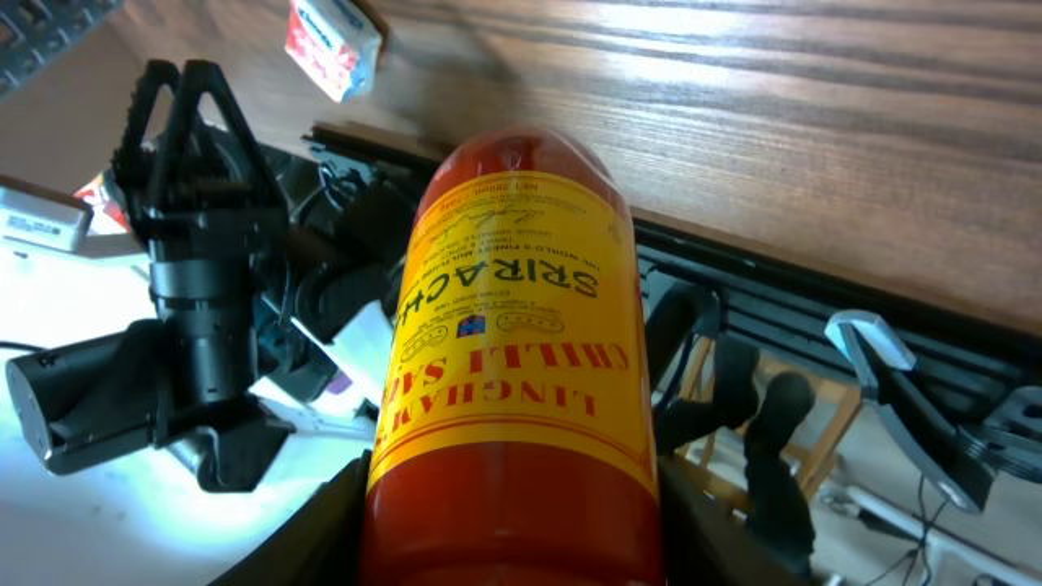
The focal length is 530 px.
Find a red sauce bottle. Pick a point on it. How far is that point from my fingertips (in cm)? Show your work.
Where the fingertips would meet: at (514, 485), depth ≈ 9.5 cm
Red sauce bottle: at (512, 498), depth ≈ 6.9 cm
Forward = object depth - fingertip depth = 6.9 - 9.5 = -2.6 cm
Right of the fingertips ≈ 0.0 cm
Down from the fingertips ≈ -0.8 cm
Straight-line distance = √(forward² + right² + down²) = √((-2.6)² + 0.0² + (-0.8)²) = 2.7 cm
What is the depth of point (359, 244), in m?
0.40
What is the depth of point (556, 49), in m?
0.27
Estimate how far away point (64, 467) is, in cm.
29.0
